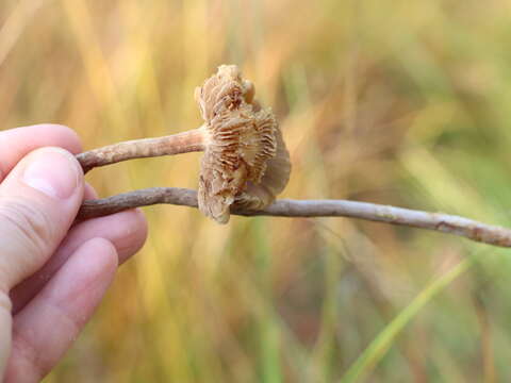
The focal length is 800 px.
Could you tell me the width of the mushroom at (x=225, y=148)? 1.5 in
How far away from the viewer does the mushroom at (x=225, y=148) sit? 7.7 in
